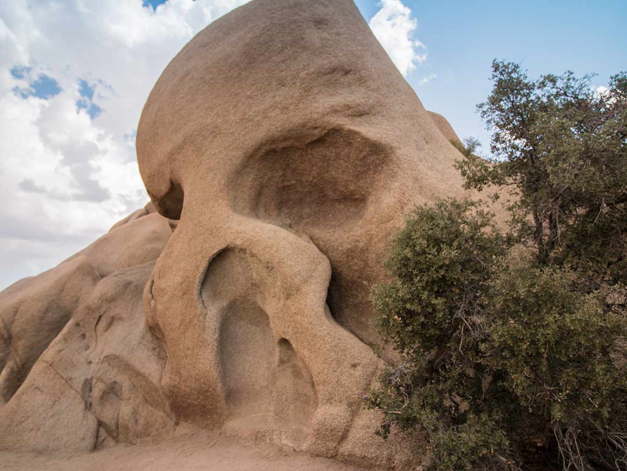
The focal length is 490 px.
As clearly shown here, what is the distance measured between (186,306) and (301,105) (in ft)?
15.2

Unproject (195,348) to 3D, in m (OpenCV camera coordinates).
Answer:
(-2.30, 2.19, 9.55)

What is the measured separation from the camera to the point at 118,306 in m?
12.9

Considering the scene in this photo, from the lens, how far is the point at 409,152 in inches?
373

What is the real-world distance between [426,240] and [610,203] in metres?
2.61

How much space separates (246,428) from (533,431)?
15.5 feet

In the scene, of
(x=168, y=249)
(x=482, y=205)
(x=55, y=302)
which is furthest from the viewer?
(x=55, y=302)

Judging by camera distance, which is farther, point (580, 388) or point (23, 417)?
point (23, 417)

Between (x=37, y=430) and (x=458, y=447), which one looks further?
(x=37, y=430)

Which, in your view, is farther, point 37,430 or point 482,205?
point 37,430

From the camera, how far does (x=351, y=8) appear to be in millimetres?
11310

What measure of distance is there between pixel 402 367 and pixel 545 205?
3.12 meters

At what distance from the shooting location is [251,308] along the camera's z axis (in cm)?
972

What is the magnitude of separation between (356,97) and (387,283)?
391 cm

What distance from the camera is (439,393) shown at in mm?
6916

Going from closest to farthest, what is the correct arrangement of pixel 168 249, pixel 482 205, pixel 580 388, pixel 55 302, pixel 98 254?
pixel 580 388, pixel 482 205, pixel 168 249, pixel 55 302, pixel 98 254

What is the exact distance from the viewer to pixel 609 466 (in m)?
6.98

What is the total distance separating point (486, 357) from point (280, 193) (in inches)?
227

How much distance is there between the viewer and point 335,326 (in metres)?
8.39

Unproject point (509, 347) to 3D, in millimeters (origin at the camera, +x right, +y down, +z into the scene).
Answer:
(2432, 1389, 6164)

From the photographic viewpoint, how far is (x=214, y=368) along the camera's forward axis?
30.4ft

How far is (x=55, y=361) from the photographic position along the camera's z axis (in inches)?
474

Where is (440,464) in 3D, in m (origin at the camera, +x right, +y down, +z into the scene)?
(1.61, 2.89, 6.27)
